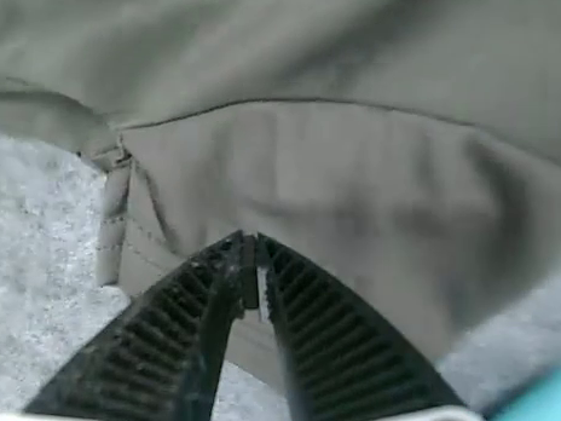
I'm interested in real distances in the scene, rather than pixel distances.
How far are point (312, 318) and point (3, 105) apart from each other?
116 millimetres

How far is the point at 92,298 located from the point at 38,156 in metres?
0.051

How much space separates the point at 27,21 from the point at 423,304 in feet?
0.480

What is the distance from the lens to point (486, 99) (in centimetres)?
15.7

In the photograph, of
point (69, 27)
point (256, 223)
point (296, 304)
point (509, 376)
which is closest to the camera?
point (296, 304)

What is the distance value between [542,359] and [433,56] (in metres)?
0.114

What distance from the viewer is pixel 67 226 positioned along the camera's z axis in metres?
0.175

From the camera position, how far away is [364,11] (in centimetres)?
14.7

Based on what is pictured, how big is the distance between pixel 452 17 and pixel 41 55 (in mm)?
116

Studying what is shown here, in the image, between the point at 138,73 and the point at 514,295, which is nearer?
the point at 138,73

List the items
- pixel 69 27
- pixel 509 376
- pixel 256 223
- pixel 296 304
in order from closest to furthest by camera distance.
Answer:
pixel 296 304 < pixel 69 27 < pixel 256 223 < pixel 509 376

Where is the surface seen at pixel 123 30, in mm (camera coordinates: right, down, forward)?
(-44, -50, 151)

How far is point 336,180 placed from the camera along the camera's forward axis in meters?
0.167

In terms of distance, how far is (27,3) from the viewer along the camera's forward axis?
0.149m

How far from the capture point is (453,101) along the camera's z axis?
0.158 m

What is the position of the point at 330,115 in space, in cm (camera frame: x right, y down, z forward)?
(1.5, -2.8, 16.3)

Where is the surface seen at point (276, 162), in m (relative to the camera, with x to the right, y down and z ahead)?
(-0.001, -0.014, 0.166)

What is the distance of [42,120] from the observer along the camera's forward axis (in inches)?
6.38

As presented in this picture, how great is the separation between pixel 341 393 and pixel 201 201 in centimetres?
9.4

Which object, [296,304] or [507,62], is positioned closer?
[296,304]

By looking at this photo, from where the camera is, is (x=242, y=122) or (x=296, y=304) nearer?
(x=296, y=304)

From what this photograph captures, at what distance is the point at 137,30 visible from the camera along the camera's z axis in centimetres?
15.1

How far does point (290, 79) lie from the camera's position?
0.157 meters
